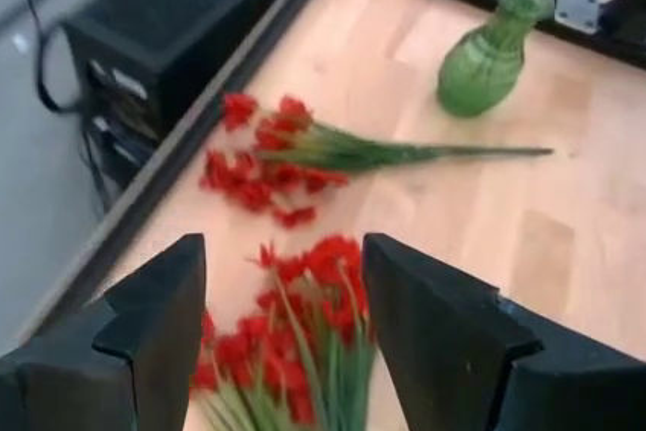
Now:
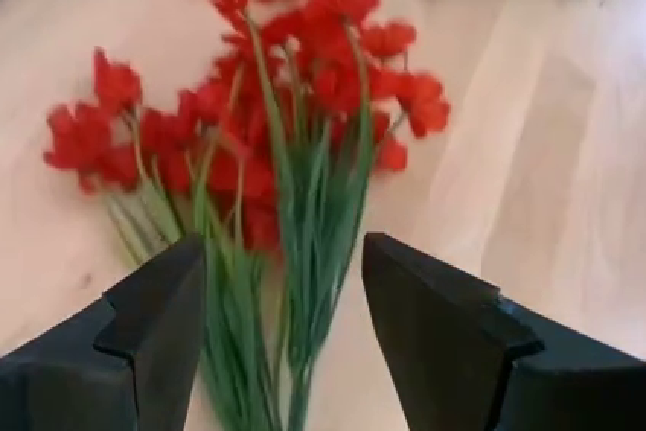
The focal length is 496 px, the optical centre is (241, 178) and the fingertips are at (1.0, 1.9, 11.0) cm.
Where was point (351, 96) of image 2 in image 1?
[349, 313]
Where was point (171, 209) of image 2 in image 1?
[242, 401]
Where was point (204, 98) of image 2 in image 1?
[254, 323]
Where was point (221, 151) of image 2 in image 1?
[268, 363]
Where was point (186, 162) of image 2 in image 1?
[247, 368]
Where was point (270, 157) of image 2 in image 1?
[301, 362]
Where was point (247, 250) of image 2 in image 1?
[294, 424]
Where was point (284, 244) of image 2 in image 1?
[318, 421]
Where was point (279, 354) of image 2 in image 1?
out of view
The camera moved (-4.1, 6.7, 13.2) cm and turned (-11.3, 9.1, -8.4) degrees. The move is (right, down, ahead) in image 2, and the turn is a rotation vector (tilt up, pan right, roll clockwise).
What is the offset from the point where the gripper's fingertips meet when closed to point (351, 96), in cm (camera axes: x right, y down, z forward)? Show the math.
Same point in image 1: (349, 313)
Lens distortion: small
Corrected for the turn = (349, 313) rotated by (11.3, -9.1, 8.4) degrees = (254, 218)
Disparity in y = 218 - 96 = 122 px
Pixels from centre = 218 - 178 = 40 px
Depth = (focal length · move down - pixels from centre · move ahead) / disparity = (496 · 6.7 - 40 · 13.2) / 122 = (3323.2 - 528) / 122 = 2795.2 / 122 = 22.9 cm
Right of the camera = (x - centre x) · depth / focal length = (351 - 241) · 22.9 / 496 = 5.1 cm
Down from the camera = (y - centre y) · depth / focal length = (96 - 178) · 22.9 / 496 = -3.8 cm
Offset = (right, down, depth) - fingertips = (5.1, -3.8, 22.9) - (1.0, 1.9, 11.0) = (4.1, -5.7, 11.9) cm
Between the fingers? no
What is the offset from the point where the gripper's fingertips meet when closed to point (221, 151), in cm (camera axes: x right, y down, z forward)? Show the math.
Same point in image 1: (268, 363)
Lens distortion: small
Corrected for the turn = (268, 363) rotated by (11.3, -9.1, 8.4) degrees = (170, 255)
Disparity in y = 255 - 151 = 104 px
Pixels from centre = 255 - 178 = 77 px
Depth = (focal length · move down - pixels from centre · move ahead) / disparity = (496 · 6.7 - 77 · 13.2) / 104 = (3323.2 - 1016.4) / 104 = 2306.8 / 104 = 22.2 cm
Right of the camera = (x - centre x) · depth / focal length = (221 - 241) · 22.2 / 496 = -0.9 cm
Down from the camera = (y - centre y) · depth / focal length = (151 - 178) · 22.2 / 496 = -1.2 cm
Offset = (right, down, depth) - fingertips = (-0.9, -1.2, 22.2) - (1.0, 1.9, 11.0) = (-1.9, -3.1, 11.2) cm
Between the fingers? no
